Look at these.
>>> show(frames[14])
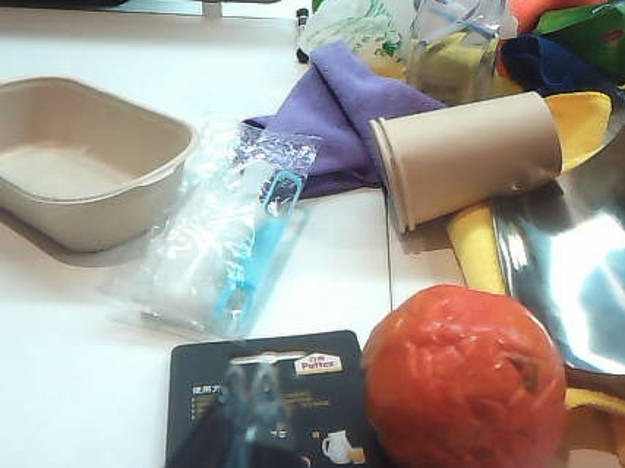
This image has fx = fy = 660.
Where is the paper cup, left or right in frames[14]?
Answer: right
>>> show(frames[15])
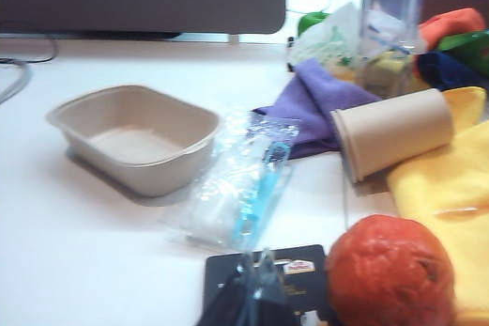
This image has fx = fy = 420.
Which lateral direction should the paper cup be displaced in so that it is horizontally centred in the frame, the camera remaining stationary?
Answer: left
